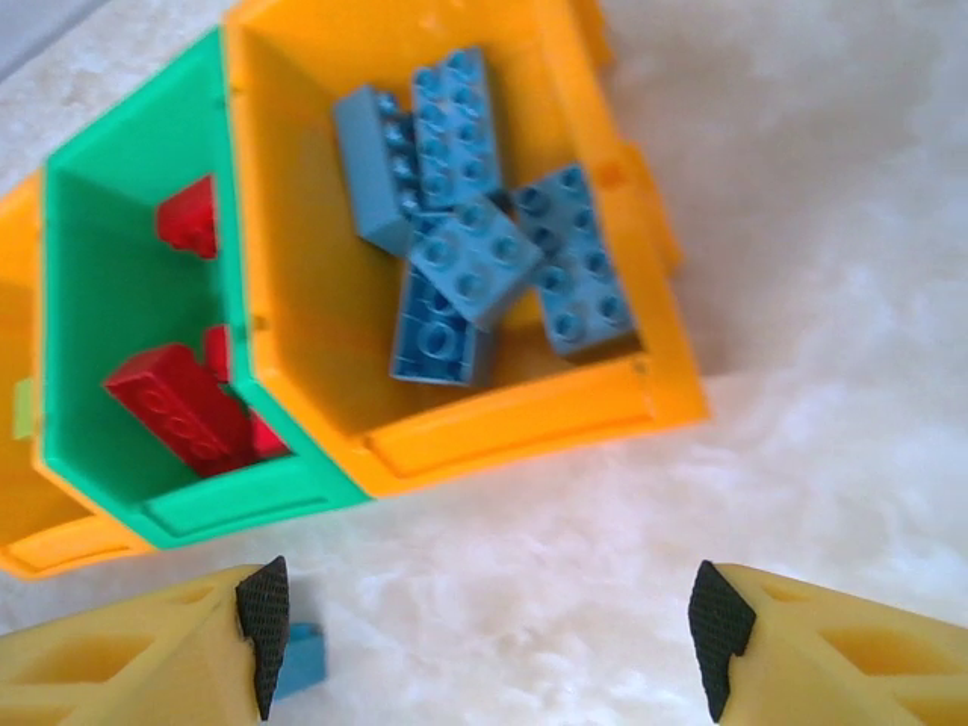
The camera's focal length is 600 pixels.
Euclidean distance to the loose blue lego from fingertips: 7.4 inches
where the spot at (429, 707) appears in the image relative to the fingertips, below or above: below
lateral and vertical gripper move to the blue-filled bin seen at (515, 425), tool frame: 0.4 inches right; 0.9 inches down
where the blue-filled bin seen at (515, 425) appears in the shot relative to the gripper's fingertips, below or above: above
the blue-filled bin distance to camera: 7.1 inches
